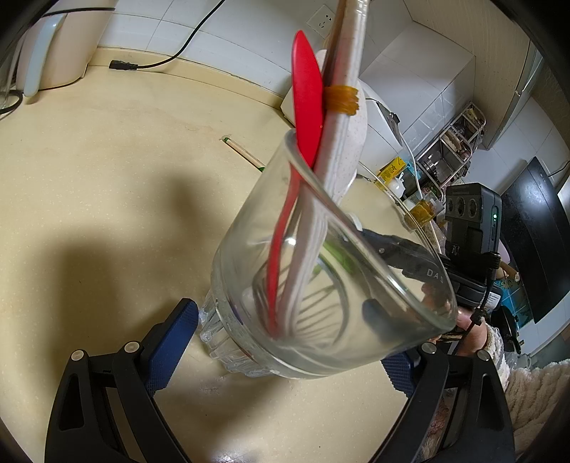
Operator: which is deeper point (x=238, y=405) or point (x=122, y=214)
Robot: point (x=122, y=214)
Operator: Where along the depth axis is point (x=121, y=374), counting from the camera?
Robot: 54 millimetres
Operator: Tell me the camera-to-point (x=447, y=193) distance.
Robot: 202 millimetres
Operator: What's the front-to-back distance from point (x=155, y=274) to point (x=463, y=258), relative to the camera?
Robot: 43 millimetres
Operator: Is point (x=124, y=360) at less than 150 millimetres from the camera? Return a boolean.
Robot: true
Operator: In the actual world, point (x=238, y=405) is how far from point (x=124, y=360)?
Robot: 75 millimetres
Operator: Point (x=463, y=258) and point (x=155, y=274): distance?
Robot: 282 millimetres
